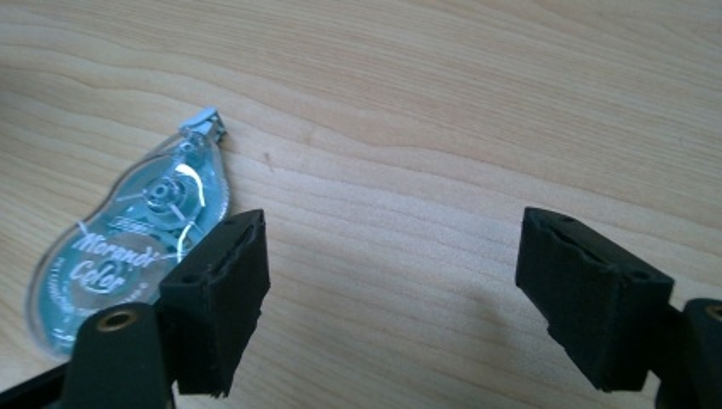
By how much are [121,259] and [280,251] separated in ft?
0.155

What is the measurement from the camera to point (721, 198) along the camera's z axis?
0.131 metres

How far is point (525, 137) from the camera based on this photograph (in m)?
0.146

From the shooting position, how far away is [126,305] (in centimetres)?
6.2

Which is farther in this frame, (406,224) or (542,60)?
(542,60)

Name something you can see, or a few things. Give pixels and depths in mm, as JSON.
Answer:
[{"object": "dispenser", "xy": [135, 251], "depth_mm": 112}]

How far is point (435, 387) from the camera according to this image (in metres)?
0.107

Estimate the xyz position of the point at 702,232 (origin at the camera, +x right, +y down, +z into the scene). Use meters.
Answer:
(0.117, 0.010, 0.125)

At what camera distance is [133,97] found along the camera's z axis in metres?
0.165

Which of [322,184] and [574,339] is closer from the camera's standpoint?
[574,339]

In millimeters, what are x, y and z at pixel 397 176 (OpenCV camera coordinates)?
(14, -10, 140)

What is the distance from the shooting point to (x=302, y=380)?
0.108m

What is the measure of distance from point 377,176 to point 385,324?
0.054 m

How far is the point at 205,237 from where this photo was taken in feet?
0.261

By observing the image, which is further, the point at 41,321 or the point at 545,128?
the point at 545,128

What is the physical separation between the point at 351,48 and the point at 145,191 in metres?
0.109

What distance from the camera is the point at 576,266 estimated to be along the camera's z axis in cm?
7.3
